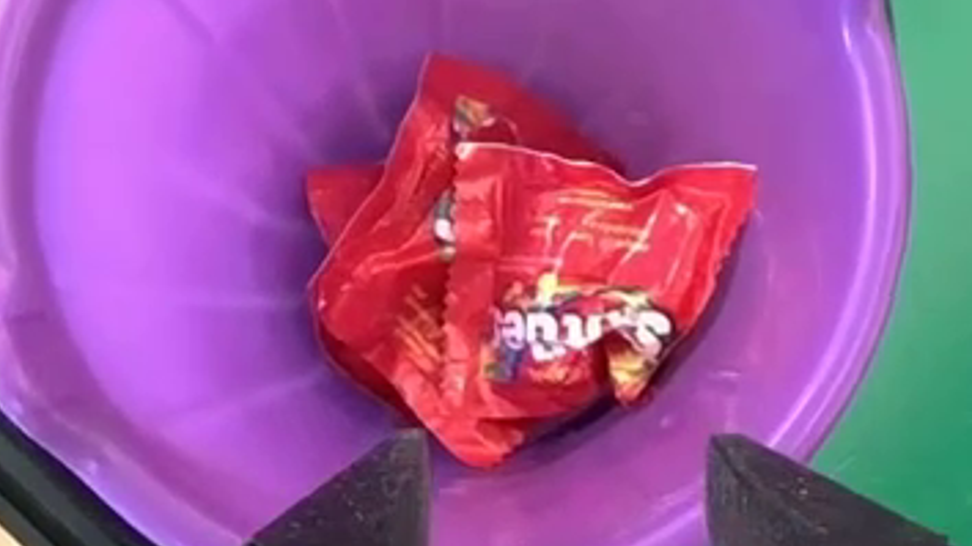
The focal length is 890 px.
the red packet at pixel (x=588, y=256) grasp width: 6.7 centimeters.
